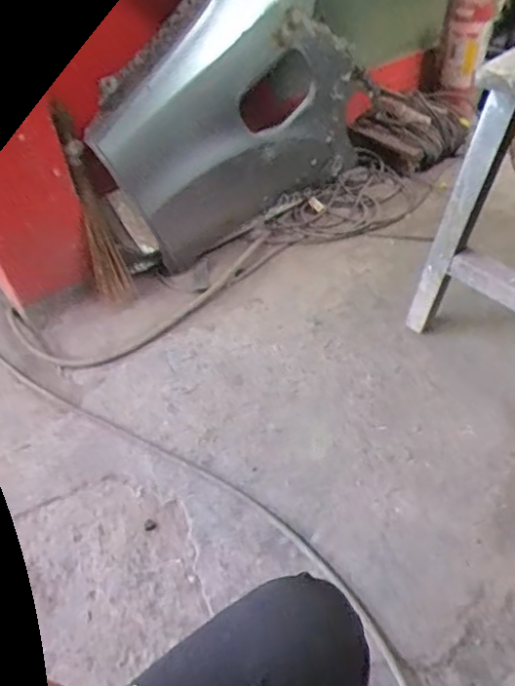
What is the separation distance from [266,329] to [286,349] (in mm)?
105

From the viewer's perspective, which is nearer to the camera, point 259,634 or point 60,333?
point 259,634

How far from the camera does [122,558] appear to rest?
1.000 meters

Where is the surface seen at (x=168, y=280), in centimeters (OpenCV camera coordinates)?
(-24.3, -17.1, 149.5)

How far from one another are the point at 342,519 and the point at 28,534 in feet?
1.936

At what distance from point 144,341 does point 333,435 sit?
20.28 inches

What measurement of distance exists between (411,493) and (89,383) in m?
0.764

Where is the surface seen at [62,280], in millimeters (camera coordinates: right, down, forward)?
(-514, -166, 1450)

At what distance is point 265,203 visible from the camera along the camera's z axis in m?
1.546

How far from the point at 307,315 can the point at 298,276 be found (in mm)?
115

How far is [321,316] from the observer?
4.356 feet

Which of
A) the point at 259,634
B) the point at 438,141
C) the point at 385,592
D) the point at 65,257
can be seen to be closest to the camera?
the point at 259,634

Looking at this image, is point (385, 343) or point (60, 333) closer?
point (385, 343)

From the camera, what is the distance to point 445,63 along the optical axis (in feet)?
6.353

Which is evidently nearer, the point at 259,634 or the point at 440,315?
the point at 259,634

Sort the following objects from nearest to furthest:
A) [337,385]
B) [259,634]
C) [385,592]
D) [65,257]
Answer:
[259,634], [385,592], [337,385], [65,257]

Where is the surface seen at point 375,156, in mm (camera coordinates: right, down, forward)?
(374, -595, 1747)

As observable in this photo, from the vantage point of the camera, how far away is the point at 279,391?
1.184 meters

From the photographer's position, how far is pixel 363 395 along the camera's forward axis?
1.159m

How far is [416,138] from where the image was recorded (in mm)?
1695

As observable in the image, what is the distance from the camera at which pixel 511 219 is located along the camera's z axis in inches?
60.76

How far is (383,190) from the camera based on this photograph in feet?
5.477

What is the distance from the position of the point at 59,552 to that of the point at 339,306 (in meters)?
0.822
